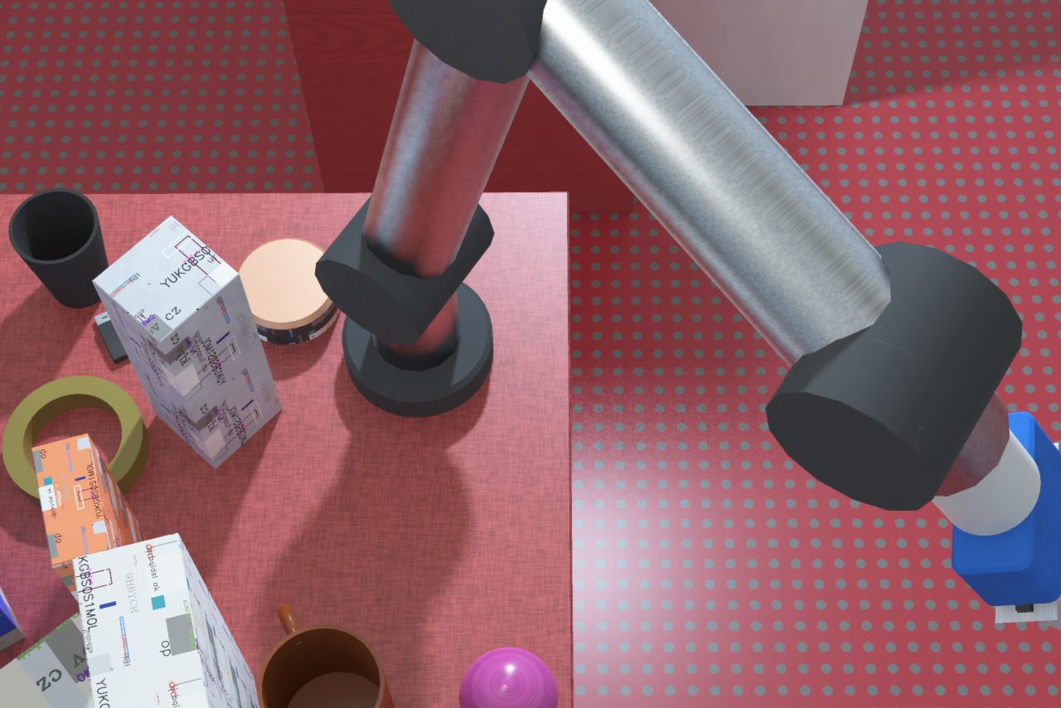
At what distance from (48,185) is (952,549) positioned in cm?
185.1

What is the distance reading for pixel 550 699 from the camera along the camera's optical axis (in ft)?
3.846

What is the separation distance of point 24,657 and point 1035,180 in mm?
1775

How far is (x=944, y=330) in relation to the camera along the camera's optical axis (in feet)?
2.621

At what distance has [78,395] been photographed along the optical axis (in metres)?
1.323

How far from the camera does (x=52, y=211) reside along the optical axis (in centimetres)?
134.9

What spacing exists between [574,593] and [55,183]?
3.243 ft

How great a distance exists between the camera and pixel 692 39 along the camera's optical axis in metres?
2.397

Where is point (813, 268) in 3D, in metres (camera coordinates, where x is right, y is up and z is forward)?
(0.135, 0.041, 0.807)

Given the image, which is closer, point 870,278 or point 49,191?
point 870,278

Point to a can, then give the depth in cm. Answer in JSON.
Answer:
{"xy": [286, 291], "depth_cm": 134.8}

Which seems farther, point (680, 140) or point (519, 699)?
point (519, 699)

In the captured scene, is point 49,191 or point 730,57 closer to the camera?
point 49,191

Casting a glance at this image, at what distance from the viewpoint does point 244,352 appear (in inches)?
48.45

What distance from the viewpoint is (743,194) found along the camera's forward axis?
0.811m

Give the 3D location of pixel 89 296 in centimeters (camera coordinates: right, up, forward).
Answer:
(-35.6, 4.7, 136.9)

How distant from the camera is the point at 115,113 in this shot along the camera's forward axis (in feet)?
8.363

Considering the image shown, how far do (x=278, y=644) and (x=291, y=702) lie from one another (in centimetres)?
9.9
